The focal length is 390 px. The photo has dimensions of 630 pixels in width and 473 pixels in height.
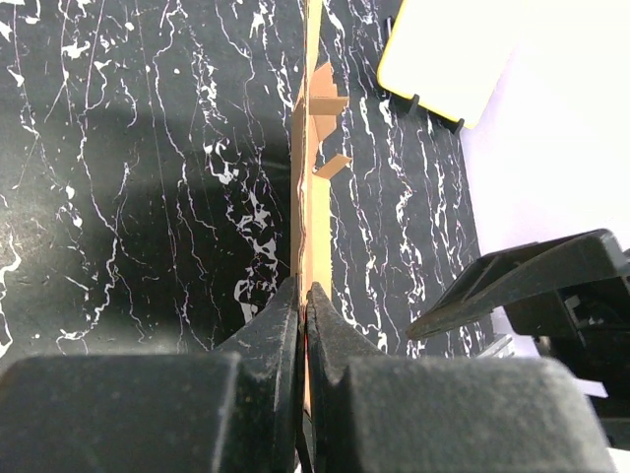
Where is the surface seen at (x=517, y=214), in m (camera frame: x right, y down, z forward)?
(0.394, -0.047, 0.721)

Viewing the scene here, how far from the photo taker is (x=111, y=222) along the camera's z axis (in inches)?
11.58

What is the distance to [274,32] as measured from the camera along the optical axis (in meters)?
0.434

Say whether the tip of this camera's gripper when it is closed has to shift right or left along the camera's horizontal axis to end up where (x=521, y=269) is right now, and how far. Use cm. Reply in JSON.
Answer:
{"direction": "right", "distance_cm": 11.9}

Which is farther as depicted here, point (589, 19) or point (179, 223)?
point (589, 19)

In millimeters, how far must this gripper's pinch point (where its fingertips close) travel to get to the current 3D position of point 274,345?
67

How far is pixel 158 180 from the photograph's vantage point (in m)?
0.323

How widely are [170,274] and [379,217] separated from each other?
0.300 meters

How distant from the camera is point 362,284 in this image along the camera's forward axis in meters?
0.485

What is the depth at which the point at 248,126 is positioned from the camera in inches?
15.53

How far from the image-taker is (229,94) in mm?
383

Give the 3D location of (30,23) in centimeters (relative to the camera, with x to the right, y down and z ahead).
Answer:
(-19.9, -15.4, 27.3)

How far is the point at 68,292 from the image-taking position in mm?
269

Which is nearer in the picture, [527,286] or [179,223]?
[527,286]

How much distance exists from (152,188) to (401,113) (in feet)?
1.371

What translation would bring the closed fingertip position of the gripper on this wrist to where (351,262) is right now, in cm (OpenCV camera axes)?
(5.6, 1.0, 32.7)

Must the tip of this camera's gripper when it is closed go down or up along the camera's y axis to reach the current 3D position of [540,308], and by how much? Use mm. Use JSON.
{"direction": "down", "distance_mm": 25}

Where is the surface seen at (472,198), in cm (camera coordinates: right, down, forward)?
(31.8, -7.8, 74.2)

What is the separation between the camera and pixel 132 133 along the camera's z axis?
0.313 metres

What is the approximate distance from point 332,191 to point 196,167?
17.6 cm

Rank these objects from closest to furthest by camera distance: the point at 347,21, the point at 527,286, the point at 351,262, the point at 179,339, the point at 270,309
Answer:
1. the point at 270,309
2. the point at 527,286
3. the point at 179,339
4. the point at 351,262
5. the point at 347,21

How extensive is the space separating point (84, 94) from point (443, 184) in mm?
547

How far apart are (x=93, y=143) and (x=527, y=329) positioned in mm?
341

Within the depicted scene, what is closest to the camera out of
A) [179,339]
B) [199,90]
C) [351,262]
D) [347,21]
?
[179,339]

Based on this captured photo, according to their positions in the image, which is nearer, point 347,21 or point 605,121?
point 347,21

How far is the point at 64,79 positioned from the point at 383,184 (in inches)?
15.25

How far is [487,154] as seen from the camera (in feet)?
2.439
